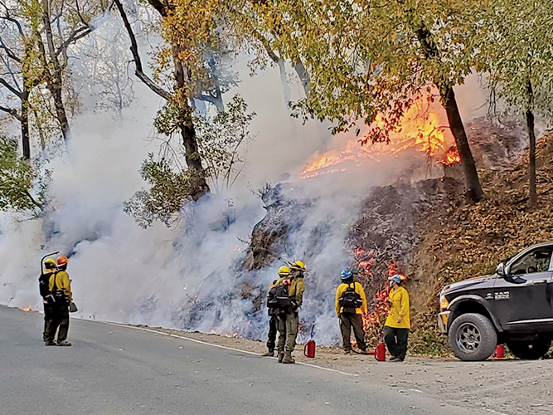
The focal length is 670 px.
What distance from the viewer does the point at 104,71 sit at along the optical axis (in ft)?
196

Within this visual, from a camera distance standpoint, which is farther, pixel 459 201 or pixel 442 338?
pixel 459 201

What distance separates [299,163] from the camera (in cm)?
2744

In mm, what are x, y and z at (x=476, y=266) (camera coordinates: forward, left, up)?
(16178, -4821, -1430)

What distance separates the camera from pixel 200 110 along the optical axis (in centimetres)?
3396

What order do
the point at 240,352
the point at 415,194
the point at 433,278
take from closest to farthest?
the point at 240,352, the point at 433,278, the point at 415,194

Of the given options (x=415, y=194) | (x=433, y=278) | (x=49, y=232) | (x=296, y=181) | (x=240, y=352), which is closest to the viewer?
(x=240, y=352)

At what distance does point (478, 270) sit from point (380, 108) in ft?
15.8

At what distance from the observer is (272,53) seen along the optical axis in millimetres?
27047

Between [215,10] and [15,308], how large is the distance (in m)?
14.8

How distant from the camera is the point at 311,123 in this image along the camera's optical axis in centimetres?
2945

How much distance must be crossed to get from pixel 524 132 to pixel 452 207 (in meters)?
5.44

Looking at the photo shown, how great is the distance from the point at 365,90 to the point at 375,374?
8.21 m

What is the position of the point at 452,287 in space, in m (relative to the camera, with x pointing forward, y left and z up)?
(12.67, -3.32, -1.51)

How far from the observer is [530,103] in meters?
16.3

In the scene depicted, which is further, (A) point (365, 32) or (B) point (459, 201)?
(B) point (459, 201)

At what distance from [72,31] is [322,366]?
30.5 metres

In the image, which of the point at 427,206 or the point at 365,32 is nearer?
the point at 365,32

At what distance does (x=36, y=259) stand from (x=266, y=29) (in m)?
21.6

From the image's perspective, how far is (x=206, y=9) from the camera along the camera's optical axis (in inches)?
874

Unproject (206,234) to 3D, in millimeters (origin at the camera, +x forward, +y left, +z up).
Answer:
(27028, 2841, -1086)

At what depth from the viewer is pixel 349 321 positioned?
49.0ft

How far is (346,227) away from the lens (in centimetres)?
2035
